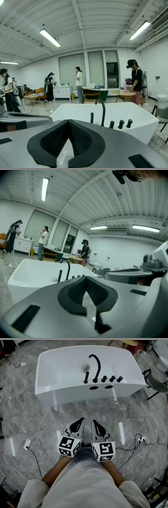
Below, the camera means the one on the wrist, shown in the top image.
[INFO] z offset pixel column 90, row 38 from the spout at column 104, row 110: 2.12 metres
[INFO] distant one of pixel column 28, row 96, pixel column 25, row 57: Pixel column 25, row 57
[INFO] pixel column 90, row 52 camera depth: 3.51 metres
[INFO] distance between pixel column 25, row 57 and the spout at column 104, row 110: 4.80 metres
